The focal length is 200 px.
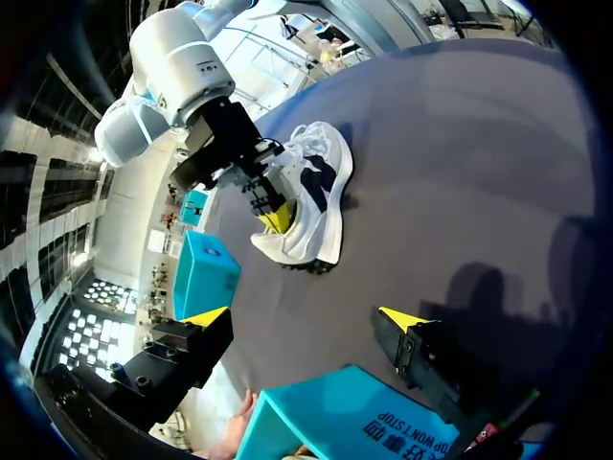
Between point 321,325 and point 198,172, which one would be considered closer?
point 198,172

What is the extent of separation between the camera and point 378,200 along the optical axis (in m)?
0.275

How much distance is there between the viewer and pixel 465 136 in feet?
0.596

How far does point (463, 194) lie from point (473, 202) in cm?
1.8

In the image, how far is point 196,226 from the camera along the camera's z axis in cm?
150.4

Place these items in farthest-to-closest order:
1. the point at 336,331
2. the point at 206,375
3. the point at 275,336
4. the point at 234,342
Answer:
1. the point at 234,342
2. the point at 275,336
3. the point at 336,331
4. the point at 206,375

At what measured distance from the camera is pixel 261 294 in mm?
435

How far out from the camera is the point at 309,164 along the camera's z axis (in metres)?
0.285

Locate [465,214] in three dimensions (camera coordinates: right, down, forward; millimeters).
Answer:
(182, -23, 174)

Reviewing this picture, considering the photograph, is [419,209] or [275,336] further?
[275,336]

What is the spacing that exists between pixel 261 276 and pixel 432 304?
361 millimetres

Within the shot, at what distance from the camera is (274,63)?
2516 millimetres

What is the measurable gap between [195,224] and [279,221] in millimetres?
1511

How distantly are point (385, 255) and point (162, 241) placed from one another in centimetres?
820.1

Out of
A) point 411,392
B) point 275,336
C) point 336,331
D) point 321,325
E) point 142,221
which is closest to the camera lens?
point 411,392

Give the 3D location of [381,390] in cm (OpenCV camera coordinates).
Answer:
(8.8, 17.8, 16.9)

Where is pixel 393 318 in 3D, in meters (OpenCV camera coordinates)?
(0.041, 0.039, 0.083)

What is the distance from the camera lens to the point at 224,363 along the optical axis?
1.647ft

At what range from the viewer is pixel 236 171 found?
0.746 feet

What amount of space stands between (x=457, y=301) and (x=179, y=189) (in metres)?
0.310

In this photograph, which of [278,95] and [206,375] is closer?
[206,375]

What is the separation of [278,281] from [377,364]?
25.4 cm

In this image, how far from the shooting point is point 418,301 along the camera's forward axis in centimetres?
19.5
